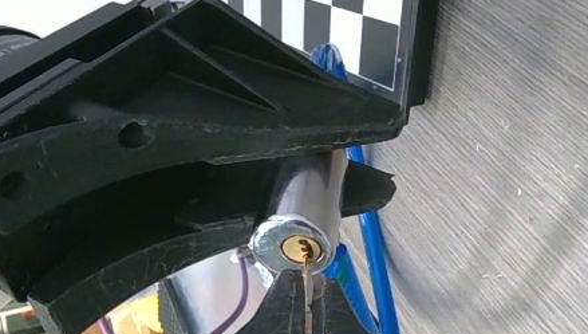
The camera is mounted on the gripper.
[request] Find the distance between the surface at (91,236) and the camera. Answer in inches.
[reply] 7.5 in
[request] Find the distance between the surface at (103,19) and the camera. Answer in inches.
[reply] 7.5 in
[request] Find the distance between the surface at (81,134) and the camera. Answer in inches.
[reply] 6.0 in
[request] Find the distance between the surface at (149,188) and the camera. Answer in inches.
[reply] 8.0 in
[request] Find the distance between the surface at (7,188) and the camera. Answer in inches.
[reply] 5.9 in
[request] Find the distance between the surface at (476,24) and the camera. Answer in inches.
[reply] 11.5 in
